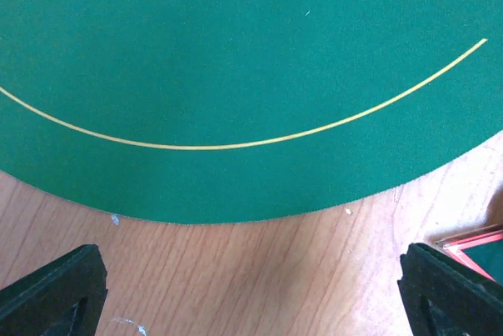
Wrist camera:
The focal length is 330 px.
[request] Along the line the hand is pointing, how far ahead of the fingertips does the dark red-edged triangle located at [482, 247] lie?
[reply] About 3.4 centimeters, forward only.
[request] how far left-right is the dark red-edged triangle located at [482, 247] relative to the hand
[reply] Should be 9.8 centimeters right.
